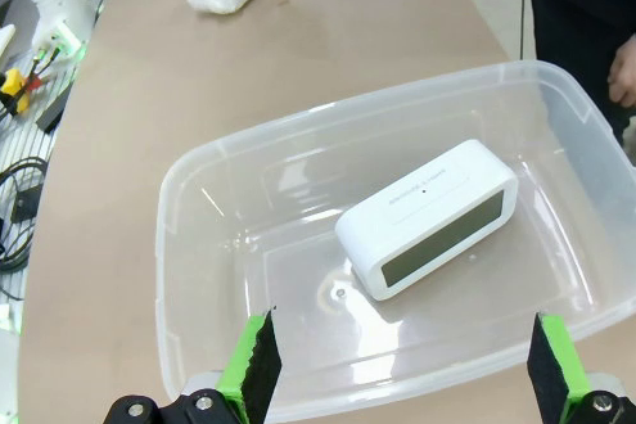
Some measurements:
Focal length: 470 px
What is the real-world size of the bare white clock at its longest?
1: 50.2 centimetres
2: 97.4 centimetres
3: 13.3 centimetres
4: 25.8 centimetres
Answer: 3: 13.3 centimetres
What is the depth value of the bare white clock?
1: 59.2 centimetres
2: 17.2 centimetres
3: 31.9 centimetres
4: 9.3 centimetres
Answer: 3: 31.9 centimetres
